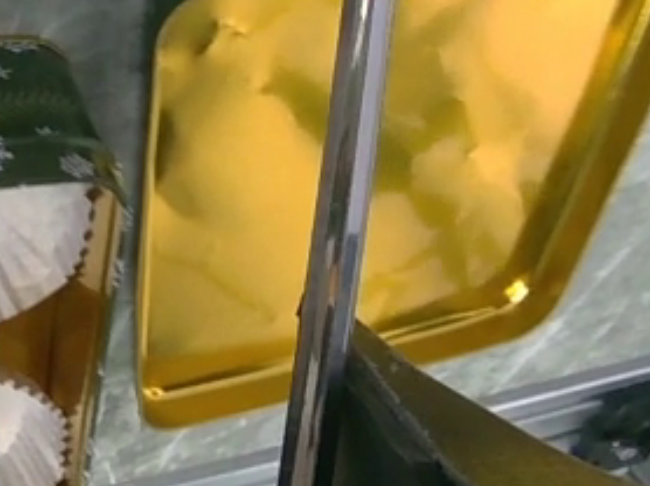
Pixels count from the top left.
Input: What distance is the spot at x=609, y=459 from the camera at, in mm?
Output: 534 mm or so.
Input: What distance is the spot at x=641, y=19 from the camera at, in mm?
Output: 308 mm or so.
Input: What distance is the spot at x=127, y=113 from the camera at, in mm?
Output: 242 mm or so.
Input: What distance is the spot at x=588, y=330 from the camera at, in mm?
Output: 445 mm or so.
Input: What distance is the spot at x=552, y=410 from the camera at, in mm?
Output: 488 mm or so.
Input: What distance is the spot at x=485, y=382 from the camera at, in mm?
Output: 436 mm or so.
